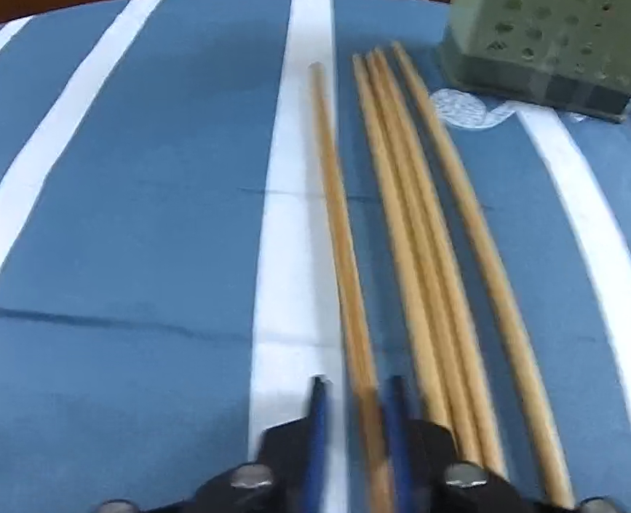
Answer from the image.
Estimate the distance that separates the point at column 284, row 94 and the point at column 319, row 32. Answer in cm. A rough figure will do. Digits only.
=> 8
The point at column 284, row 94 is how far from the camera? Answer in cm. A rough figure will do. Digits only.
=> 22
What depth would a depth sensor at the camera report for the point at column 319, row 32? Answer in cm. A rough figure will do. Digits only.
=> 26
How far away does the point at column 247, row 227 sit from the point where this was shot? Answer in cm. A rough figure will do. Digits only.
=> 16
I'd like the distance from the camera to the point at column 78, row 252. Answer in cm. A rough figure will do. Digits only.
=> 15
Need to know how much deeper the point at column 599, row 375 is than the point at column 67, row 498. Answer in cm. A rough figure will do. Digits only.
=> 3
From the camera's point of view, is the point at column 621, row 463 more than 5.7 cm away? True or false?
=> True.
